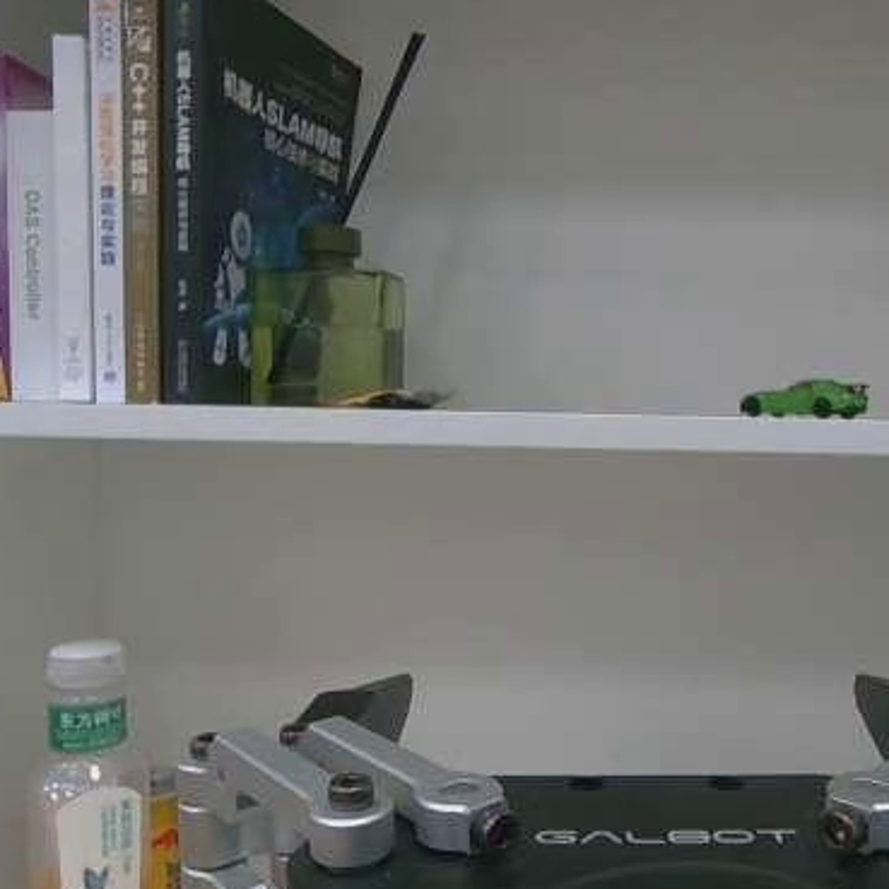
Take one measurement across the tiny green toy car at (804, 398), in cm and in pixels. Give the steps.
Real size ≈ 7.7 cm
Edges: (745, 398), (868, 398)
Size in the image = 868 − 745 = 123 px
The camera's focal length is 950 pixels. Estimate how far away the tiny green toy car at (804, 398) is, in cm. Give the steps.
Depth = focal length × real size ÷ size in the image = 950 × 7.7 ÷ 123 = 59.5 cm
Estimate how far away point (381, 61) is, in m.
0.723
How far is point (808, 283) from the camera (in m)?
0.733
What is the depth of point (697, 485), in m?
0.744
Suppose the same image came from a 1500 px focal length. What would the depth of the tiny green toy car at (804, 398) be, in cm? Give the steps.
Depth = focal length × real size ÷ size in the image = 1500 × 7.7 ÷ 123 = 93.9 cm
